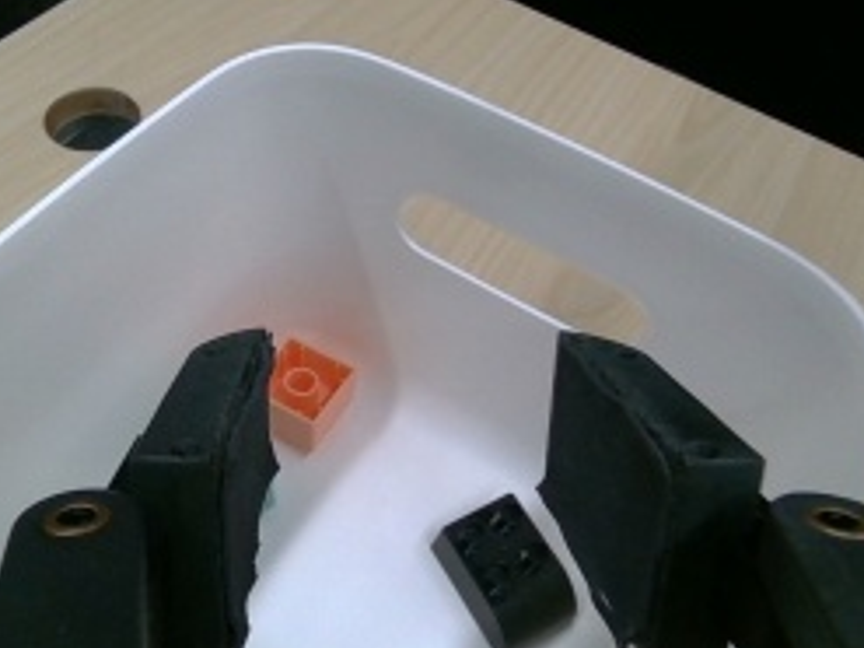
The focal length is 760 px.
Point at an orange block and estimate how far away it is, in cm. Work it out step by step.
Pixel: (309, 383)
Endpoints: (282, 440), (322, 355)
Apparent size = √((322 − 282)² + (440 − 355)²) = 94 px
True size ≈ 3.7 cm
Depth = focal length × true size ÷ apparent size = 760 × 3.7 ÷ 94 = 29.9 cm
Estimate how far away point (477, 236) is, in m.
0.377
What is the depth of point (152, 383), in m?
0.249
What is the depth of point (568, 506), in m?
0.098
